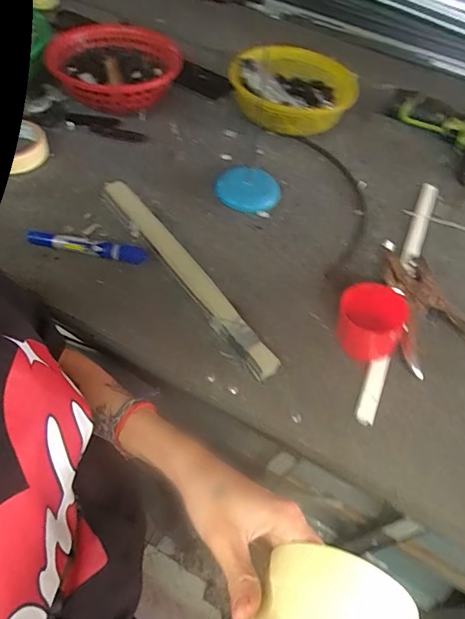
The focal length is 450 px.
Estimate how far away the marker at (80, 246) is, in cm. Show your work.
Edges: (27, 233), (147, 258)
True size parallel to the image plane ≈ 14.0 cm
Size in the image = √((147 - 27)² + (258 - 233)²) = 123 px
Distance = focal length × true size / size in the image = 450 × 14.0 / 123 = 51.2 cm
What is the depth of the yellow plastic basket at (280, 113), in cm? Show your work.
Edges: (233, 91), (359, 91)
True size parallel to the image plane ≈ 19.5 cm
Size in the image = 359 - 233 = 126 px
Distance = focal length × true size / size in the image = 450 × 19.5 / 126 = 69.6 cm
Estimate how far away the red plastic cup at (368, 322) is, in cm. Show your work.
Edges: (371, 282), (371, 362)
True size parallel to the image plane ≈ 8.3 cm
Size in the image = 362 - 282 = 80 px
Distance = focal length × true size / size in the image = 450 × 8.3 / 80 = 46.7 cm
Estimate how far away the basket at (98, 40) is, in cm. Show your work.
Edges: (43, 63), (183, 63)
True size parallel to the image plane ≈ 20.7 cm
Size in the image = 183 - 43 = 140 px
Distance = focal length × true size / size in the image = 450 × 20.7 / 140 = 66.5 cm
